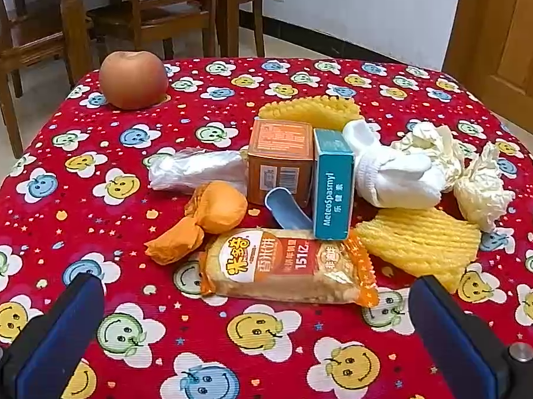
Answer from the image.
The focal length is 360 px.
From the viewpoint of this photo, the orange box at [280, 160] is 23.7 centimetres away.
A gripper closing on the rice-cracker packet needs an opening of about 4.1 centimetres.
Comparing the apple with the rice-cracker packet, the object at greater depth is the apple.
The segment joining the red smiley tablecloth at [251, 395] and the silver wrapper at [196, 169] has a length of 15.6 centimetres.
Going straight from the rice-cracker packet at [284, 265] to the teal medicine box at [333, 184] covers 5.1 centimetres.
